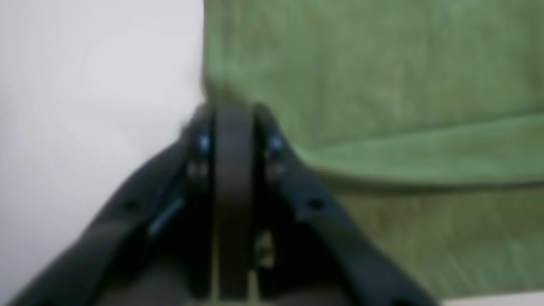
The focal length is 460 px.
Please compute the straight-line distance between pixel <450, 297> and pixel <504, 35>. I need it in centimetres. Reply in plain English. Around 11.4 centimeters.
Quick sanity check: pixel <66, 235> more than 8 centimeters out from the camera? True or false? true
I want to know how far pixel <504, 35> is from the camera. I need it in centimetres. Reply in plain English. Its depth is about 21.0 centimeters.
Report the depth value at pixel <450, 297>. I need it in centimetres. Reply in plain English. It's roughly 19.6 centimeters from the lens.
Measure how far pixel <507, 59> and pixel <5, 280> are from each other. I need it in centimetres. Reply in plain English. approx 24.1 centimeters
